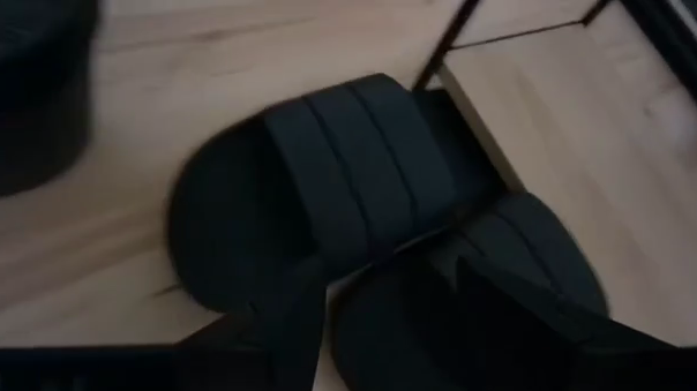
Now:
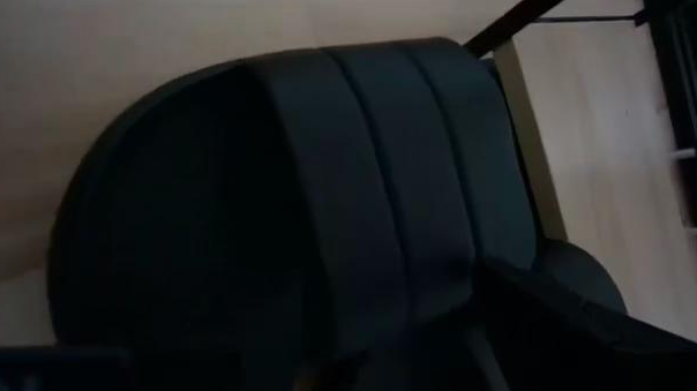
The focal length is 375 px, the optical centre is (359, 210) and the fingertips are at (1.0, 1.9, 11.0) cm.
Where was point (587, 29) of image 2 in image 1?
[528, 41]
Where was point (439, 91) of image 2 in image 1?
[374, 115]
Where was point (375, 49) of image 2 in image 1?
[330, 90]
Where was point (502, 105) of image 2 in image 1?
[425, 120]
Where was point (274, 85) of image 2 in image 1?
[270, 122]
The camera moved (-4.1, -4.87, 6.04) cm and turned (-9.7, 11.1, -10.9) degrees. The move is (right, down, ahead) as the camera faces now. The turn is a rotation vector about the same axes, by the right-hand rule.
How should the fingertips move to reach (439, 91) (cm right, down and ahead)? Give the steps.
Match in image 1: (374, 115)
Lens distortion: small
Without the rotation = (374, 115) rotated by (9.7, -11.1, 10.9) degrees = (325, 41)
Disparity in x = 325 - 439 = -114 px
Pixels from centre = 325 - 359 = -34 px
Depth = (focal length × move right - pixels from centre × move ahead) / disparity = (375 × (-4.1) - (-34) × 6.04) / (-114) = (-1537.5 - (-205.36)) / (-114) = -1332.14 / (-114) = 11.7 cm
Right of the camera = (x - centre x) × depth / focal length = (439 - 359) × 11.7 / 375 = 2.5 cm
Down from the camera = (y - centre y) × depth / focal length = (91 - 210) × 11.7 / 375 = -3.7 cm
Offset = (right, down, depth) - fingertips = (2.5, -3.7, 11.7) - (1.0, 1.9, 11.0) = (1.5, -5.6, 0.7) cm
Between the fingers? no
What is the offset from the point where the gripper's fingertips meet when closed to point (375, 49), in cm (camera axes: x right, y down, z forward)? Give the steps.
Match in image 1: (330, 90)
Lens distortion: small
Without the rotation = (330, 90) rotated by (9.7, -11.1, 10.9) degrees = (283, -1)
Disparity in x = 283 - 375 = -92 px
Pixels from centre = 283 - 359 = -76 px
Depth = (focal length × move right - pixels from centre × move ahead) / disparity = (375 × (-4.1) - (-76) × 6.04) / (-92) = (-1537.5 - (-459.04)) / (-92) = -1078.46 / (-92) = 11.7 cm
Right of the camera = (x - centre x) × depth / focal length = (375 - 359) × 11.7 / 375 = 0.5 cm
Down from the camera = (y - centre y) × depth / focal length = (49 - 210) × 11.7 / 375 = -5.0 cm
Offset = (right, down, depth) - fingertips = (0.5, -5.0, 11.7) - (1.0, 1.9, 11.0) = (-0.5, -6.9, 0.7) cm
Between the fingers? no
